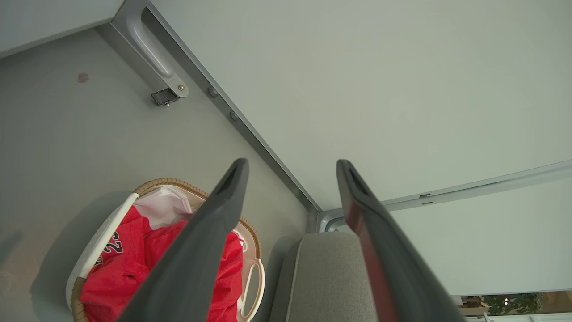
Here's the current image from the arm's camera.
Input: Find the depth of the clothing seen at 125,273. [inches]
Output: 10.9 inches
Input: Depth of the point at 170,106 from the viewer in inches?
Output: 22.6 inches
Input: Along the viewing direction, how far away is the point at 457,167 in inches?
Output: 26.5 inches
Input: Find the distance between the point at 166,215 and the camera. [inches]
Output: 15.9 inches
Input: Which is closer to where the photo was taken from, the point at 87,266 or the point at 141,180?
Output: The point at 87,266
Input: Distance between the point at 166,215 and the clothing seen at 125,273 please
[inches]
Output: 5.3 inches
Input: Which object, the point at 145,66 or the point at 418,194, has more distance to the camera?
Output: The point at 418,194
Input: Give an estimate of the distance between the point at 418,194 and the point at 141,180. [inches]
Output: 33.7 inches
